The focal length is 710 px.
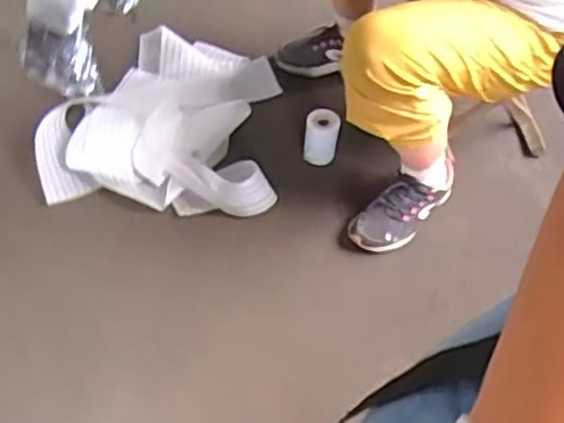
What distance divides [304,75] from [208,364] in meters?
0.75

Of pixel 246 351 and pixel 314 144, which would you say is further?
pixel 314 144

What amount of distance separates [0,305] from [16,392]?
174 mm

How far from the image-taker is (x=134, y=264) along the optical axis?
1.34m

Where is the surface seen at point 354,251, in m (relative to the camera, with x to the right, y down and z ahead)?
(0.141, 0.079, 1.407)

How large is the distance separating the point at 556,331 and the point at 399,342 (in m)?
1.03

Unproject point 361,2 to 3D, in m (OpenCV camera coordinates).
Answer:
(0.161, -0.427, 1.487)

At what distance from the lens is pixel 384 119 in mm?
1179

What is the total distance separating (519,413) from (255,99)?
140.3 cm

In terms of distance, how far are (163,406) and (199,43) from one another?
895 millimetres

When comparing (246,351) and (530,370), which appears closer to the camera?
(530,370)

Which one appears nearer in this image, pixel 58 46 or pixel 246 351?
pixel 58 46

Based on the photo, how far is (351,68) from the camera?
109.9 cm

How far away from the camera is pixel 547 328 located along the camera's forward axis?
292 mm

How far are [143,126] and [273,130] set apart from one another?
30.7cm

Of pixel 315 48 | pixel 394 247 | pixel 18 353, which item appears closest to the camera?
pixel 18 353

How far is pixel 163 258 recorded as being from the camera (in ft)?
4.43

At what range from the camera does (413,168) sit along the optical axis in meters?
1.37

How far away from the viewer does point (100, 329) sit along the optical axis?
4.174 ft

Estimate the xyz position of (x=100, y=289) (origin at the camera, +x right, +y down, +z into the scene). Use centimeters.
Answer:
(-33.9, 14.6, 131.1)

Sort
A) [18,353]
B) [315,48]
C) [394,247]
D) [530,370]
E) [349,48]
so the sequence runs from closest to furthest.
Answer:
[530,370]
[349,48]
[18,353]
[394,247]
[315,48]

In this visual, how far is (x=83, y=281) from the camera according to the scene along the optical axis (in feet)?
4.31

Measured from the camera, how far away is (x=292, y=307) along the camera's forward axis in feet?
4.35
